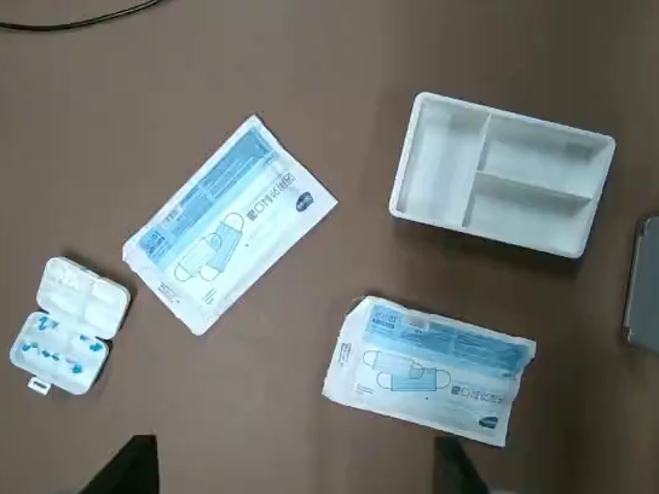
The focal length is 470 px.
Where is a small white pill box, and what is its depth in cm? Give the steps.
Pixel: (59, 346)
Edge pixels: (29, 316), (108, 348)
Size in the image = √((108 - 29)² + (348 - 316)²) = 85 px
True size ≈ 10.8 cm
Depth = focal length · true size / size in the image = 470 · 10.8 / 85 = 59.7 cm
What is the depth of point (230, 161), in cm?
57.3
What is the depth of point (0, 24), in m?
0.564
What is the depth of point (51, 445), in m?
0.630
